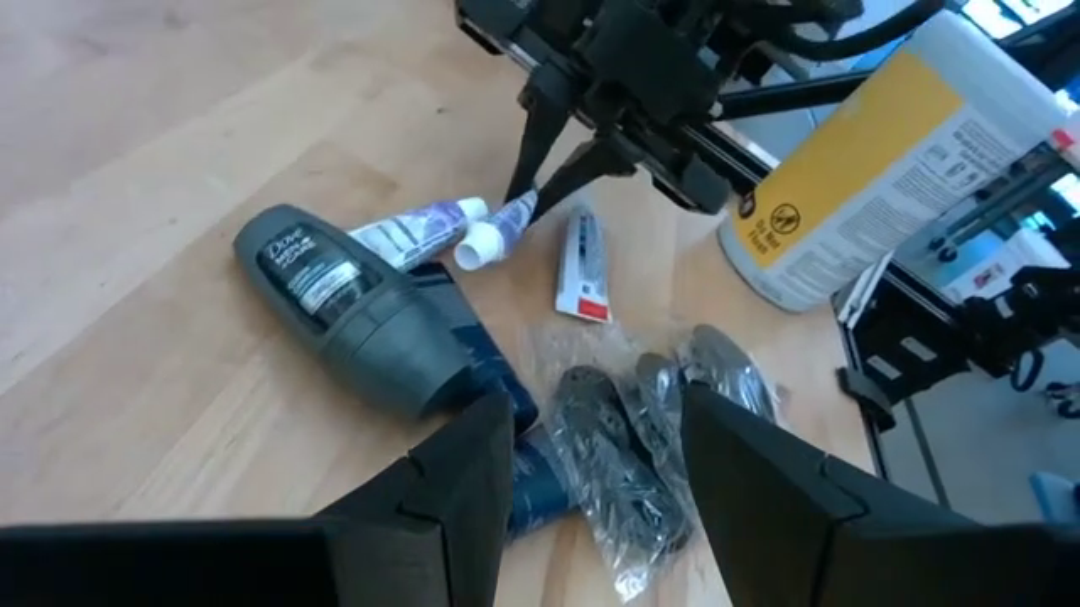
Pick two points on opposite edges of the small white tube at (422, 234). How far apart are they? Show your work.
Actual size ≈ 2.6 cm
Endpoints: (414, 209), (430, 257)
Size in the image = √((430 − 414)² + (257 − 209)²) = 51 px
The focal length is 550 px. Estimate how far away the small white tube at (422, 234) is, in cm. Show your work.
Distance from the camera = focal length × actual size ÷ size in the image = 550 × 2.6 ÷ 51 = 28.0 cm
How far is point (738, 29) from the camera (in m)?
0.306
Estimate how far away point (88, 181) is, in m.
0.213
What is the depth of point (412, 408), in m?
0.197
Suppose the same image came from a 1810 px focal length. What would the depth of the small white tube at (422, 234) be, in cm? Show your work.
Distance from the camera = focal length × actual size ÷ size in the image = 1810 × 2.6 ÷ 51 = 92.3 cm
